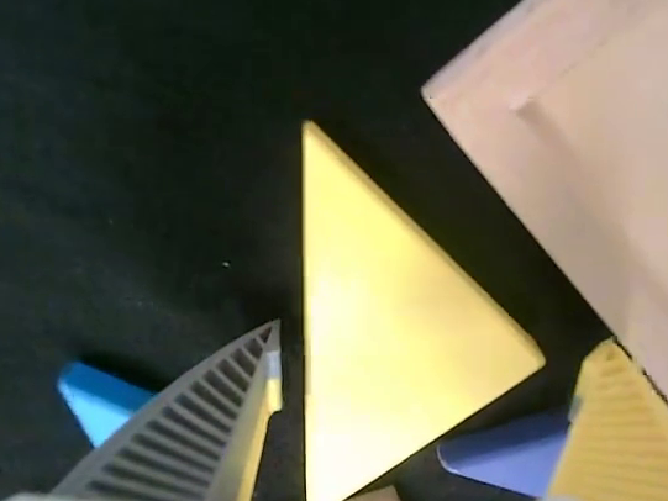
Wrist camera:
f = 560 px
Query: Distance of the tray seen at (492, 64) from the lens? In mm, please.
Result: approx. 86 mm
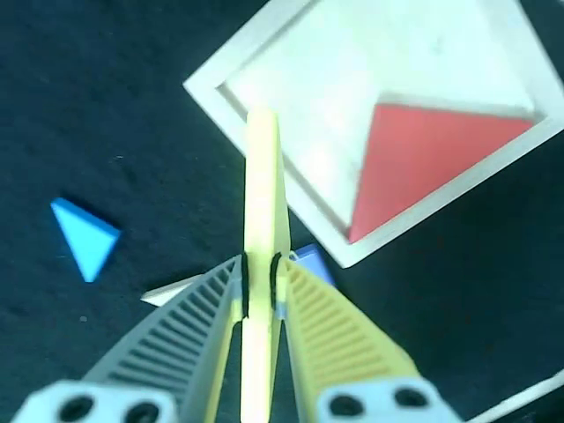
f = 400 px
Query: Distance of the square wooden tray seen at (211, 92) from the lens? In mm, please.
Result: approx. 176 mm
